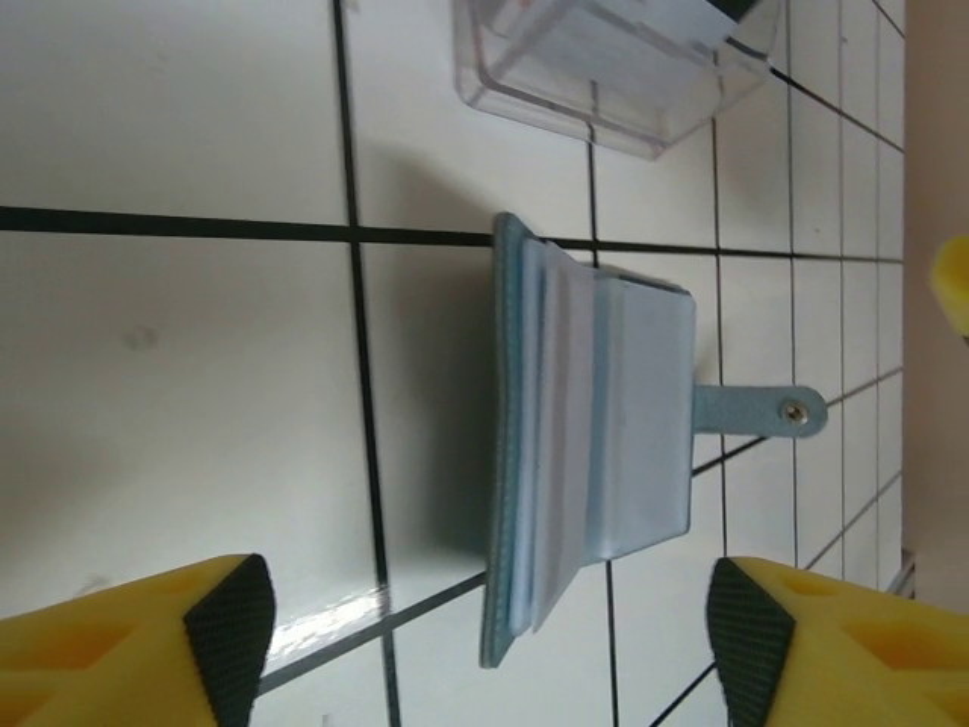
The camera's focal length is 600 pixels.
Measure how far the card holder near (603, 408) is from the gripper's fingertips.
About 116 mm.
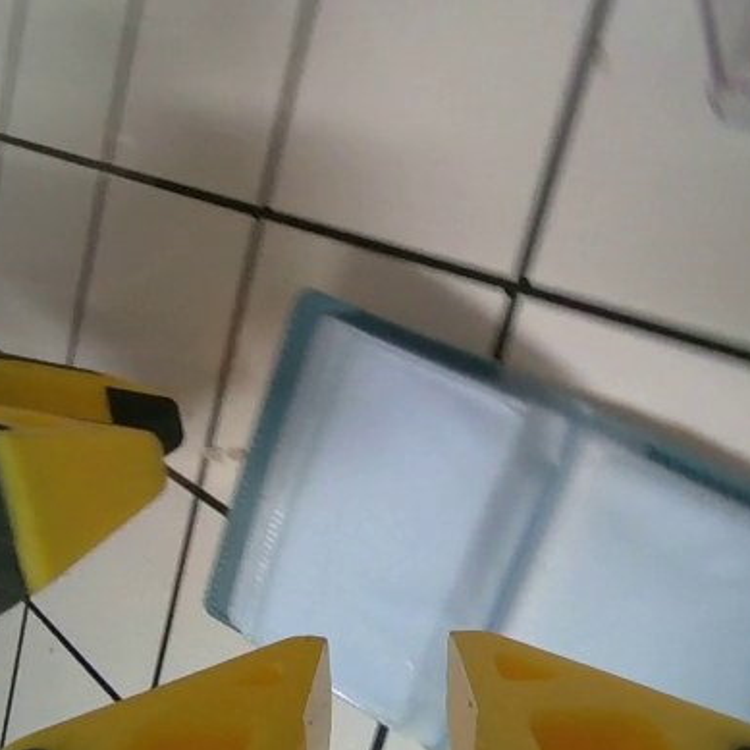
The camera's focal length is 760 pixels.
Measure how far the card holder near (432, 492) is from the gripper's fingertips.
About 91 mm.
